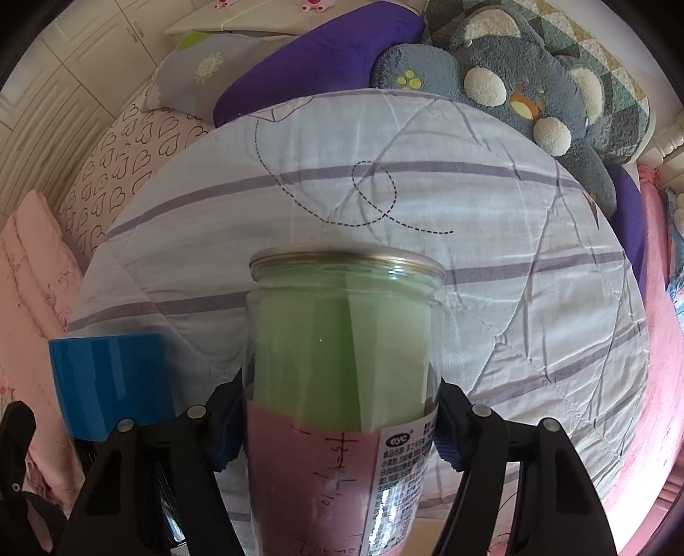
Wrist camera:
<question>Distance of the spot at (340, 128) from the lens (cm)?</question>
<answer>13.1 centimeters</answer>
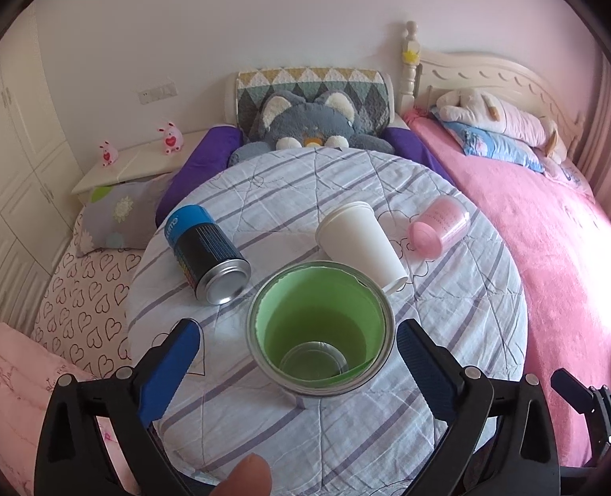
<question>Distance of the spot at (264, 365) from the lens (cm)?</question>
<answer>9.3 centimeters</answer>
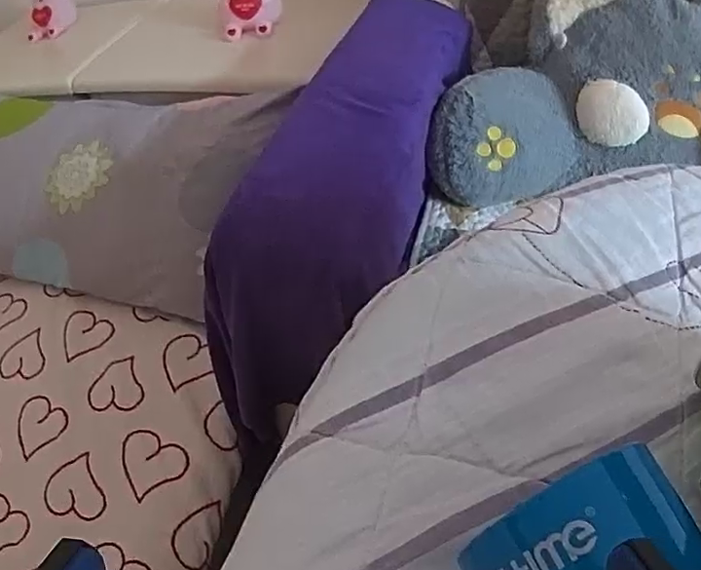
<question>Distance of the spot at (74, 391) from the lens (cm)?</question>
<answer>73.6 centimeters</answer>
